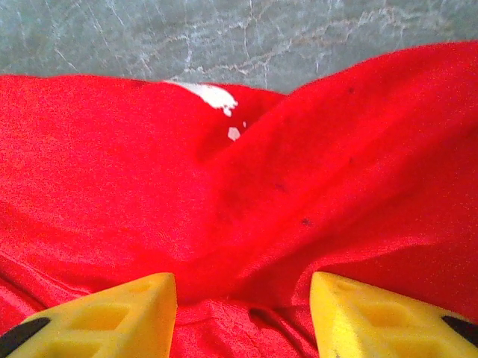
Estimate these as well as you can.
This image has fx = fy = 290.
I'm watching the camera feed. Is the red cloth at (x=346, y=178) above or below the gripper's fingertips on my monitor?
The red cloth at (x=346, y=178) appears above the gripper's fingertips in the image.
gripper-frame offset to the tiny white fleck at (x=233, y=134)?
0.004m left, 0.036m up and 0.045m forward to get there.
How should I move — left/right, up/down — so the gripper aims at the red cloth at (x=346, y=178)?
The move is 0.033m right and 0.031m up.
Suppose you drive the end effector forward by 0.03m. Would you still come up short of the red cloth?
No.
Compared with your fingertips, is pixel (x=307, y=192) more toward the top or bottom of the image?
Pixel (x=307, y=192) is closer to the top edge than the fingertips.
